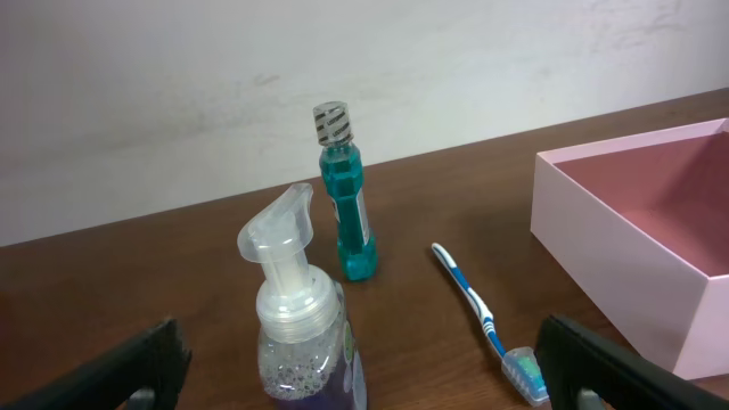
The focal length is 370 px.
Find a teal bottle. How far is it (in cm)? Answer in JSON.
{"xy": [340, 160], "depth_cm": 32.5}
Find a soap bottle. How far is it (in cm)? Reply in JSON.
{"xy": [310, 363], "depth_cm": 17.5}
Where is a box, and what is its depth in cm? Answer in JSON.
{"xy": [631, 204], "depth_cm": 40.5}
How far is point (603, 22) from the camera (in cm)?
59.5
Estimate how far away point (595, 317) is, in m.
0.296
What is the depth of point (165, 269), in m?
0.458
